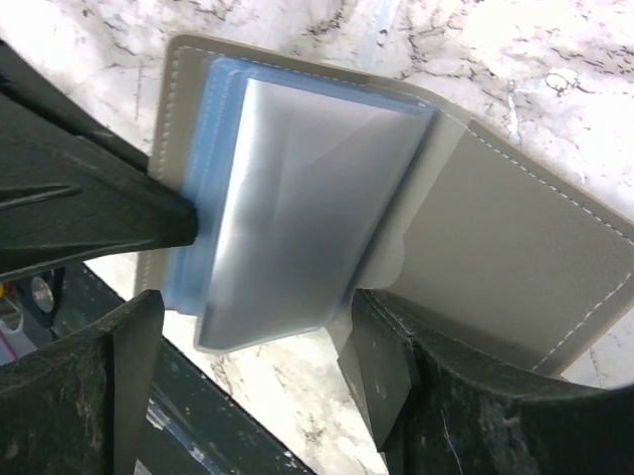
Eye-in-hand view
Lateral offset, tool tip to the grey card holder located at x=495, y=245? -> 6.9 cm right.
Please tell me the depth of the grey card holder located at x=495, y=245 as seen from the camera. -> 12.4 cm.
